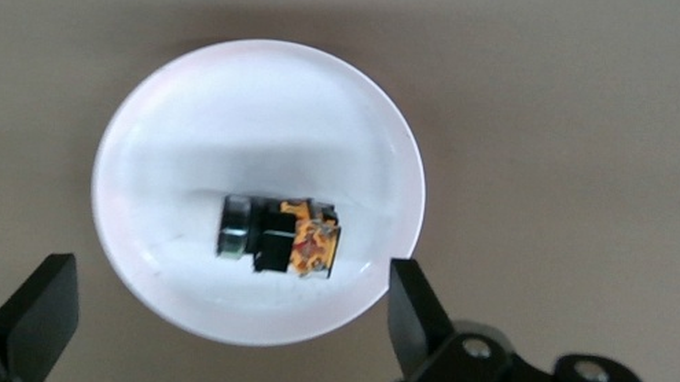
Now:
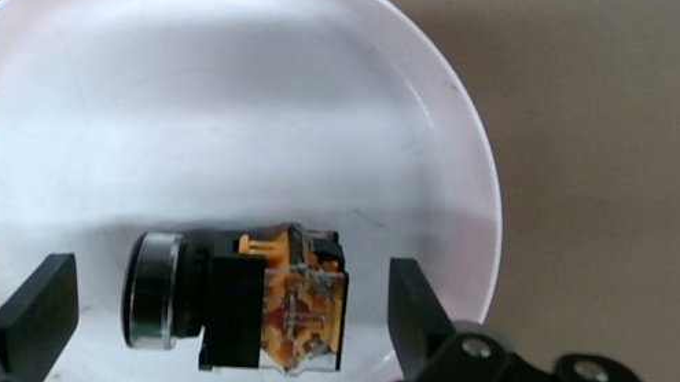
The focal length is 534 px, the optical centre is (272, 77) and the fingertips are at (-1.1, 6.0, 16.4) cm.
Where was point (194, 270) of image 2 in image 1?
[257, 218]
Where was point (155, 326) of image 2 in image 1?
[237, 246]
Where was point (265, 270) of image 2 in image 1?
[296, 221]
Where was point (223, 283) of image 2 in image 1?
[274, 226]
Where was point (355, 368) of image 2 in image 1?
[338, 278]
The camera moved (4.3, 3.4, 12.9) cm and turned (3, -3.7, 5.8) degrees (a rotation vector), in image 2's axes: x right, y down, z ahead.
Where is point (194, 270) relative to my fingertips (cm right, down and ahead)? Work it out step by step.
Same point in image 1: (257, 218)
Lens distortion: small
Corrected for the turn = (257, 218) rotated by (-3, 3.7, -5.8) degrees = (307, 248)
Shift in x = 307 − 194 = 113 px
Pixels from centre = 307 − 272 = 35 px
Depth = (focal length × move right − pixels from centre × move ahead) / shift = (534 × 4.3 − 35 × 12.9) / 113 = (2296.2 − 451.5) / 113 = 1844.7 / 113 = 16.3 cm
Right of the camera = (x − centre x) × depth / focal length = (194 − 272) × 16.3 / 534 = -2.4 cm
Down from the camera = (y − centre y) × depth / focal length = (270 − 77) × 16.3 / 534 = 5.9 cm
Offset = (right, down, depth) − fingertips = (-2.4, 5.9, 16.3) − (-1.1, 6.0, 16.4) = (-1.3, -0.1, -0.1) cm
Would the fingertips close on that exact spot? yes
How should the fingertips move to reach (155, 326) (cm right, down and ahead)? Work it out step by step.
Same point in image 1: (237, 246)
Lens distortion: small
Corrected for the turn = (237, 246) rotated by (-3, 3.7, -5.8) degrees = (290, 278)
Shift in x = 290 − 155 = 135 px
Pixels from centre = 290 − 272 = 18 px
Depth = (focal length × move right − pixels from centre × move ahead) / shift = (534 × 4.3 − 18 × 12.9) / 135 = (2296.2 − 232.2) / 135 = 2064 / 135 = 15.3 cm
Right of the camera = (x − centre x) × depth / focal length = (155 − 272) × 15.3 / 534 = -3.4 cm
Down from the camera = (y − centre y) × depth / focal length = (326 − 77) × 15.3 / 534 = 7.1 cm
Offset = (right, down, depth) − fingertips = (-3.4, 7.1, 15.3) − (-1.1, 6.0, 16.4) = (-2.3, 1.1, -1.1) cm
Would the fingertips close on that exact spot? maybe
